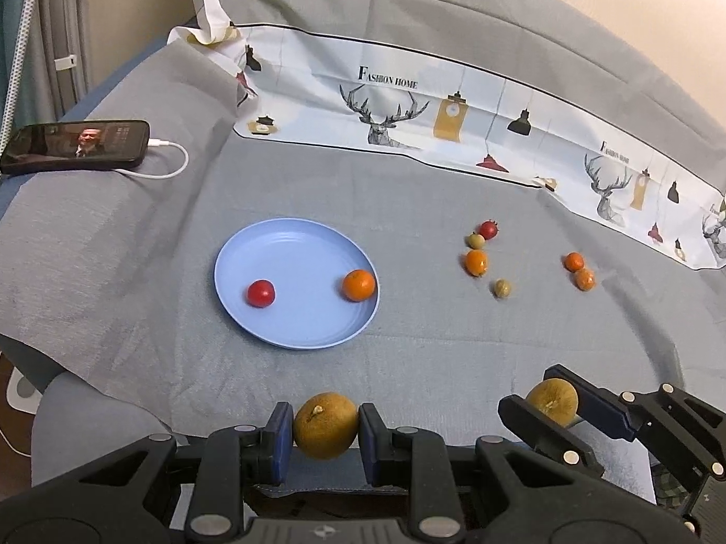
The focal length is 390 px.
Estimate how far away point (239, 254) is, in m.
0.46
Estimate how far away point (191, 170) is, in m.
0.42
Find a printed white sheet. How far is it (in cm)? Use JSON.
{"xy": [444, 110], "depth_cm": 70.5}
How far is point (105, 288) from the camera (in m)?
0.28
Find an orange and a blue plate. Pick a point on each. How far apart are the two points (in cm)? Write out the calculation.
Orange: pixel (359, 285), depth ≈ 45.2 cm
Blue plate: pixel (286, 329), depth ≈ 42.6 cm
Difference in the image plane ≈ 9.7 cm
Depth difference = 45.2 - 42.6 = 2.6 cm
Straight-line distance = √(difference in the image plane² + depth difference²) = √(9.7² + 2.6²) = 10.0 cm
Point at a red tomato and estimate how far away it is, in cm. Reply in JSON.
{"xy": [260, 293], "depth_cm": 42.2}
